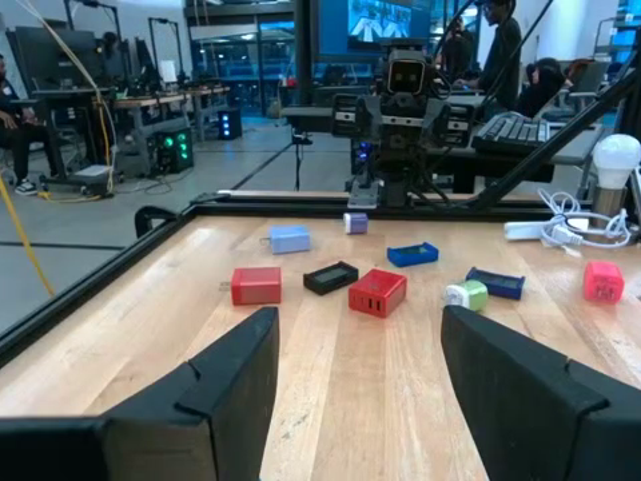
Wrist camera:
Viewed from the camera, which direction does the red block at column 378, row 291 move if it trades places with the pink-red plug block at column 604, row 278: right or left? Answer: right
Using pixel coordinates with the origin at the top-left corner, does the pink-red plug block at column 604, row 278 have a smaller x value than the red block at column 378, row 291? Answer: no
